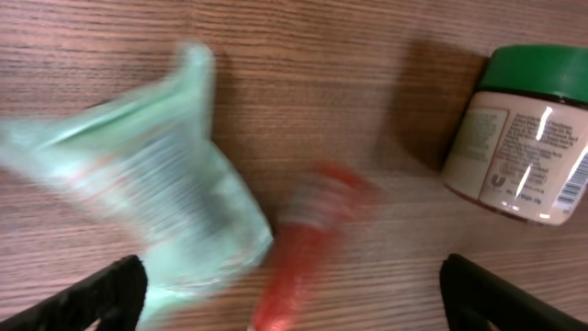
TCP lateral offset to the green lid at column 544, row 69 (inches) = 4.7 to the right
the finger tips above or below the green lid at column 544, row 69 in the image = below
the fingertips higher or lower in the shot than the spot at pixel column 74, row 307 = higher
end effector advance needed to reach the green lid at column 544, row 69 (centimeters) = 7.6
